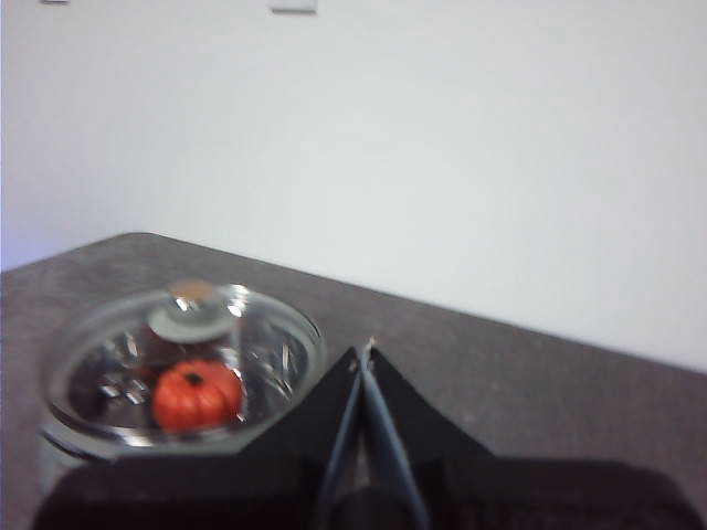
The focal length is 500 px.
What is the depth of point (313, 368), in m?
0.444
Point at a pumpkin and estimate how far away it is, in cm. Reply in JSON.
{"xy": [197, 394], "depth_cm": 44.8}
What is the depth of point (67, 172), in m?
1.150
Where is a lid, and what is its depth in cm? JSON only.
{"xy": [106, 363], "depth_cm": 49.6}
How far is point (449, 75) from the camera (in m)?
0.750
